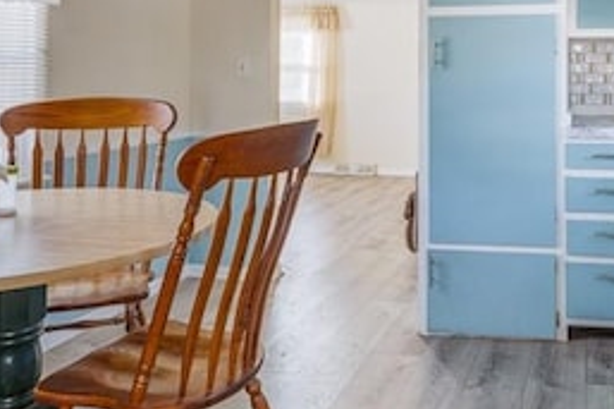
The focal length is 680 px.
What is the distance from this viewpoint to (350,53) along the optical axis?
7.87m

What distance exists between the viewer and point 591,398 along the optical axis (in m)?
2.41

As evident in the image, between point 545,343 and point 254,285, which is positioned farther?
point 545,343

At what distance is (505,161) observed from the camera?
288cm

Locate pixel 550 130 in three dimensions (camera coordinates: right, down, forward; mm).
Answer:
(1035, -307, 2772)

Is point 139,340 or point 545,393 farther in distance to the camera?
point 545,393

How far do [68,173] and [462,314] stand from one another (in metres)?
1.92

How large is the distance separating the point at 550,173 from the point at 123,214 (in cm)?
171

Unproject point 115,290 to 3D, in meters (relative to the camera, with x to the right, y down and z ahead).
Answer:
(-0.57, 0.25, 2.44)

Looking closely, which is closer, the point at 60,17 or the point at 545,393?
the point at 545,393

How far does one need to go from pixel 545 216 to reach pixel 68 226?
1.85 metres

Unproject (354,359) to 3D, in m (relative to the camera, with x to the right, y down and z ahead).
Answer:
(0.22, 0.62, 2.95)

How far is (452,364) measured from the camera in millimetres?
2810

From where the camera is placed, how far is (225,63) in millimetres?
4041

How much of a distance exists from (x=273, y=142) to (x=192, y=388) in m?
0.59

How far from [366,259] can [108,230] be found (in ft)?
9.13

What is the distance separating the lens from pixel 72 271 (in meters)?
1.51

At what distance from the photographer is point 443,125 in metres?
2.96

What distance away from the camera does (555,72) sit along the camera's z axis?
8.92ft

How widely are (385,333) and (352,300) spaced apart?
501 millimetres

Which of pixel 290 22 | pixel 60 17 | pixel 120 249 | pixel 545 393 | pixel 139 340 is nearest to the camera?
pixel 120 249

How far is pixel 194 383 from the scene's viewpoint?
173 centimetres

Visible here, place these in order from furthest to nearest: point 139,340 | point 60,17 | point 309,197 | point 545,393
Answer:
point 309,197
point 60,17
point 545,393
point 139,340
